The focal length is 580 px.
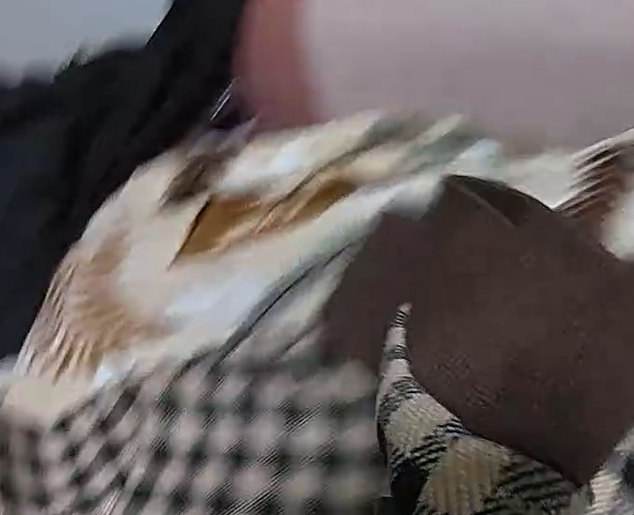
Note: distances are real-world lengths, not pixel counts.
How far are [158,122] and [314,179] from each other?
0.551ft

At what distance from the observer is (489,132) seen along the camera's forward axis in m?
0.446

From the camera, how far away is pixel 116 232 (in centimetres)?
47.9

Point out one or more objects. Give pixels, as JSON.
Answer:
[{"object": "brown collar", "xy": [506, 319]}]

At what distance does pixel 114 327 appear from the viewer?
0.406 m

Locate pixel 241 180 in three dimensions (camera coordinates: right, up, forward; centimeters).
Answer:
(-6.1, 6.3, 46.4)

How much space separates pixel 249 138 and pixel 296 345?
24.9 centimetres

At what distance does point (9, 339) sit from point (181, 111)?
9.84 inches

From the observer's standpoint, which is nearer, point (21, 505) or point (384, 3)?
point (21, 505)

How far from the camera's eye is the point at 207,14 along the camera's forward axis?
52.2cm

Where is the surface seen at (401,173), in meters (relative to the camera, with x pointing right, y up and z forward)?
(0.064, 0.066, 0.445)

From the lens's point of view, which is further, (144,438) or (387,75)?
(387,75)

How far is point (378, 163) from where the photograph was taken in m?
0.453

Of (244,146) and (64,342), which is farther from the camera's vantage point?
(244,146)

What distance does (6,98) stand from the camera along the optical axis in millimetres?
510

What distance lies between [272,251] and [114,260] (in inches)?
5.51

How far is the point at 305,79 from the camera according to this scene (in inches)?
19.01

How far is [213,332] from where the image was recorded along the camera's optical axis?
1.247 feet
